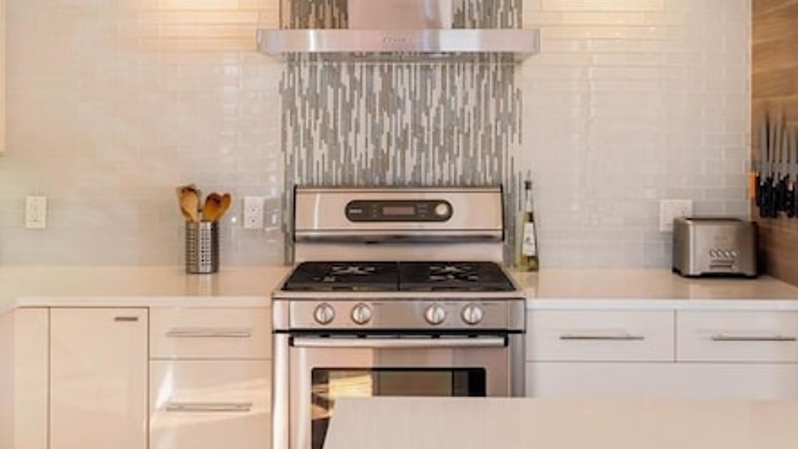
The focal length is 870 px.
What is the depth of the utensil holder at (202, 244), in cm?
313.1
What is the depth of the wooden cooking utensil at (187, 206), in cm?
313.7
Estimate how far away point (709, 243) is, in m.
3.076
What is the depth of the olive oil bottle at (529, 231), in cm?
319.9
